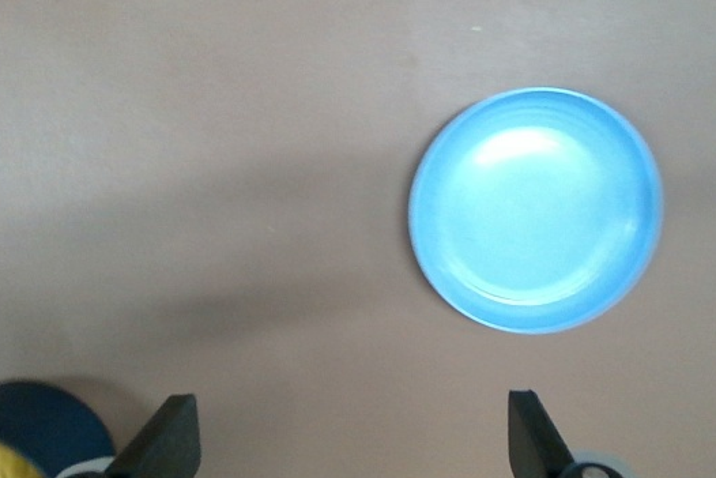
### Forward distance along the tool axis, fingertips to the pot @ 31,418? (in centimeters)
24 cm.

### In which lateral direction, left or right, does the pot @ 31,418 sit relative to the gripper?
Left, judging by the image.

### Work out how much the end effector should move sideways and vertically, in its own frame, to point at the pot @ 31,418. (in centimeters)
Move 27 cm to the left and 14 cm down.

